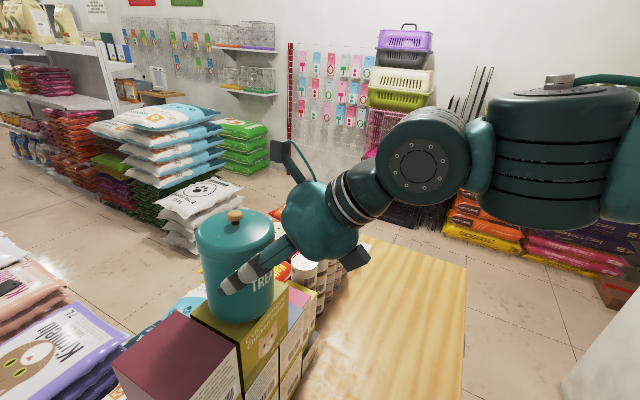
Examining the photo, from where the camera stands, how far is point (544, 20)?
2084mm

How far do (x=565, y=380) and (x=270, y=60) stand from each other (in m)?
3.583

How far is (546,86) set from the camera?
19.0 centimetres

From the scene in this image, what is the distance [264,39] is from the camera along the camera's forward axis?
3.129 m

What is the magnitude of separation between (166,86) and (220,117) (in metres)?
0.873

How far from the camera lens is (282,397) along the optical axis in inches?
25.14

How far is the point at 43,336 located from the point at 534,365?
2285 mm

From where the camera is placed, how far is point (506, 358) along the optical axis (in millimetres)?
1578

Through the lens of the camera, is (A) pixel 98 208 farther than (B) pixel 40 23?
Yes

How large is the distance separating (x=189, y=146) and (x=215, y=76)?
73.20 inches

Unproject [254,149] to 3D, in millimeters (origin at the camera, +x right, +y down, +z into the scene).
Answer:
(-815, -628, 3462)

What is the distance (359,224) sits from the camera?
285 millimetres

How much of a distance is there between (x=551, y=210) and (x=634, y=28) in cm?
288.3

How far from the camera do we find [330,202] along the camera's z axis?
11.05 inches

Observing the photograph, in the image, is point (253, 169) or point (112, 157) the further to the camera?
point (253, 169)

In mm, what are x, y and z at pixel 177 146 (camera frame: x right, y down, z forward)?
(-1135, -426, 2216)

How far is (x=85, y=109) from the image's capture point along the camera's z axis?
8.003 feet

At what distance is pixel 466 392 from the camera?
1400 mm

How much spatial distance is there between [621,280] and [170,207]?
3411 mm

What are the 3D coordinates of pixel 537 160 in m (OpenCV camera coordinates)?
(0.141, -0.026, 0.180)

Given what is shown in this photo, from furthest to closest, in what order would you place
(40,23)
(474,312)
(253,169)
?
(253,169) > (40,23) > (474,312)

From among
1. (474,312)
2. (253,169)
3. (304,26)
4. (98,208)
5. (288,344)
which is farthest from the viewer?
(253,169)

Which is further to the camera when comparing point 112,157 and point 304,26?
point 304,26
